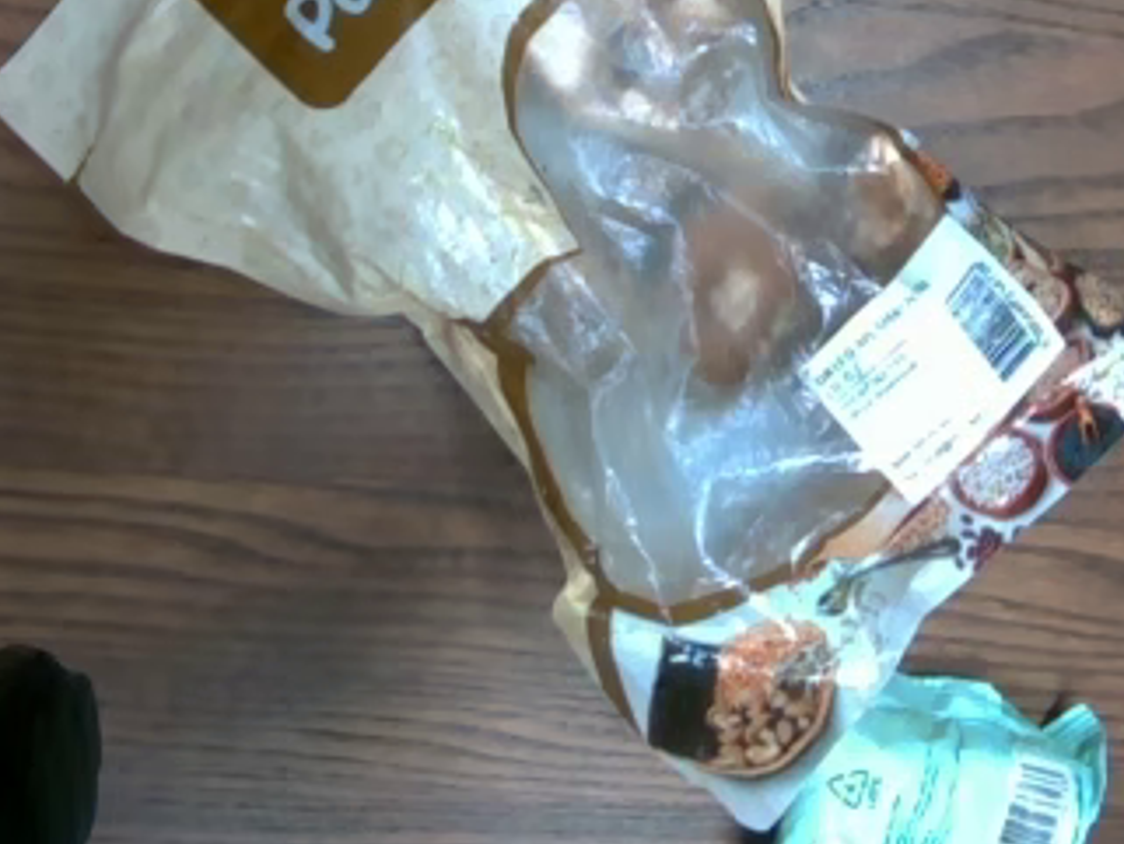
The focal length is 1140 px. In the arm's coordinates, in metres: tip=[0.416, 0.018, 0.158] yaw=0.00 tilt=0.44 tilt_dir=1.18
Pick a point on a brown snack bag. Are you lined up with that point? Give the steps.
Brown snack bag: at (586, 208)
Spot straight below the gripper: (501, 446)
Gap right in the picture: about 0.016 m
Gap up in the picture: about 0.048 m
Picture right, in the arm's axes = (cos(yaw), sin(yaw)) = (cos(0.00), sin(0.00)) = (1.000, 0.000)
Picture up, in the arm's axes = (-sin(yaw), cos(yaw)) = (0.000, 1.000)
Move = gap right * picture right + gap up * picture up = 0.016 * (1.000, 0.000) + 0.048 * (0.000, 1.000) = (0.016, 0.048) m
New position = tip + move = (0.416, 0.018) + (0.016, 0.048) = (0.432, 0.066) m
Distance to move = sqrt(0.016^2 + 0.048^2) = 0.051 m
Lined up (within 0.02 m)? 0.051 >= 0.02, so no
